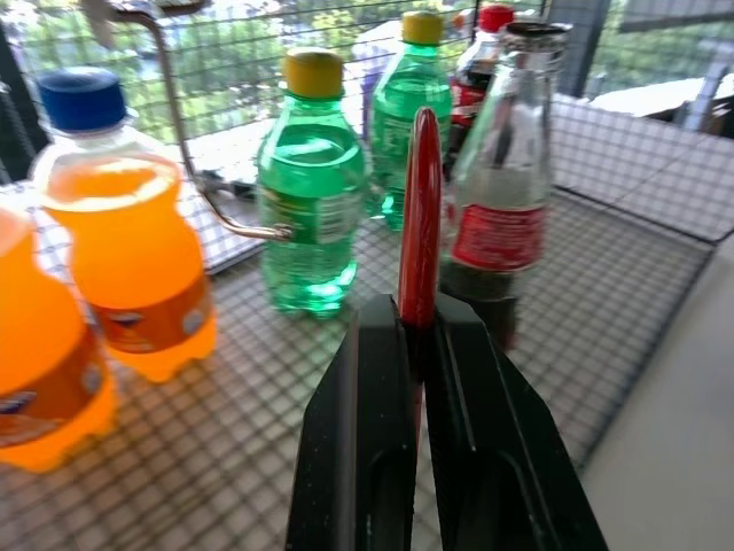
The red bottle opener at (421, 217) is at a depth of 8.0 cm.
Out of pixel (624, 356) and pixel (48, 319), the one further from the camera is pixel (624, 356).
Looking at pixel (255, 284) and pixel (453, 294), what sits nearer the lens is pixel (453, 294).
How much farther pixel (514, 215) is than pixel (421, 245) from the camera: 12.7 cm.
The distance from the camera to pixel (287, 68) is 21.9 cm.
